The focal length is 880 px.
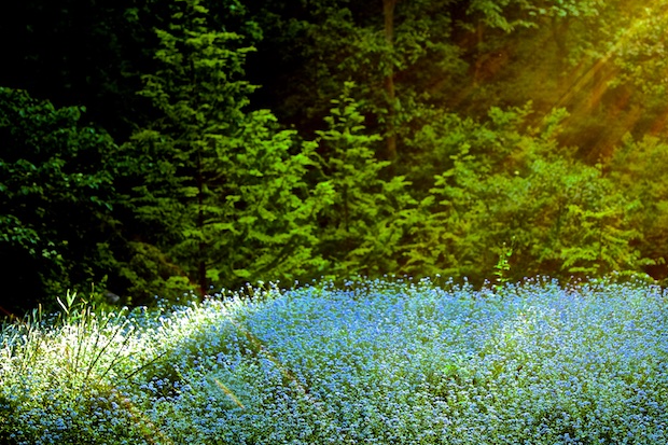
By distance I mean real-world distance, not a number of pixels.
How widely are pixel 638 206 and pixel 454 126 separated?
507 cm

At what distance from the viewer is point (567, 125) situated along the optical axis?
58.1 feet

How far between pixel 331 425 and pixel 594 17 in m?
14.8

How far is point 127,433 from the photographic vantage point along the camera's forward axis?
18.6 ft

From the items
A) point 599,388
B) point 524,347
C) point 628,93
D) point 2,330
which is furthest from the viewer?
point 628,93

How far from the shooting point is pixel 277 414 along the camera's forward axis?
17.8 feet

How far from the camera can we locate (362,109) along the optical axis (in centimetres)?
1694

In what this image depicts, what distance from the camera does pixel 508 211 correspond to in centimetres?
1112

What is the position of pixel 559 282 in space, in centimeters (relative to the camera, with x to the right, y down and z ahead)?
(277, 74, 1060)

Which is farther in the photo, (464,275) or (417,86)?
(417,86)

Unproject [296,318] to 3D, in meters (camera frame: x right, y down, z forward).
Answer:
(-0.31, 0.82, 7.58)

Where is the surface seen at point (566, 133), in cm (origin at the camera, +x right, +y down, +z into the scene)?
(476, -183, 1767)

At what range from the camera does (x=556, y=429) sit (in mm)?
5129

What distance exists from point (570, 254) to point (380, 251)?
9.59 feet

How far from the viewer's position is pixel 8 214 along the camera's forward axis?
33.1 feet

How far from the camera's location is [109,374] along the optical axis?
672 centimetres

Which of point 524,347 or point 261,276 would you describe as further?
point 261,276

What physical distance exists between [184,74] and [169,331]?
451cm

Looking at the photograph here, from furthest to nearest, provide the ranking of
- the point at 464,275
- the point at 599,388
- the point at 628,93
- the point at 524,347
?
the point at 628,93 > the point at 464,275 > the point at 524,347 > the point at 599,388

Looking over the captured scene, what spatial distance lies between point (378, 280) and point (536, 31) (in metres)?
10.9

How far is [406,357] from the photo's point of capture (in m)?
6.31

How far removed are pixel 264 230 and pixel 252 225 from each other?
19 centimetres

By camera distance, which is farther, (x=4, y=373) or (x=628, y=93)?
(x=628, y=93)
